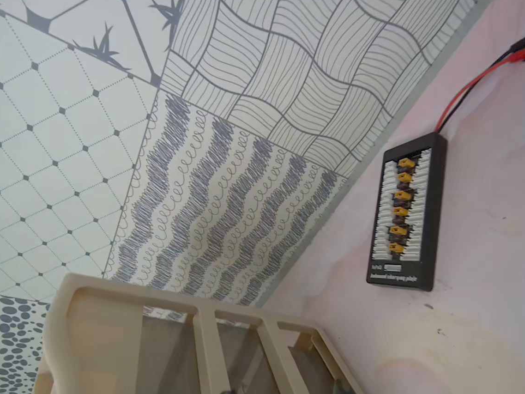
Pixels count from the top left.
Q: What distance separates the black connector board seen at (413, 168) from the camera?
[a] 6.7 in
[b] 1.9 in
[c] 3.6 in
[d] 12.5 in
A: [d] 12.5 in
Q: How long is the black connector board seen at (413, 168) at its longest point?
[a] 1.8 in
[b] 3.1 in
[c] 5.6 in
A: [c] 5.6 in
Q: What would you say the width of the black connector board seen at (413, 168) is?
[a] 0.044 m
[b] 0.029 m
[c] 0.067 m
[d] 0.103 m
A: [c] 0.067 m
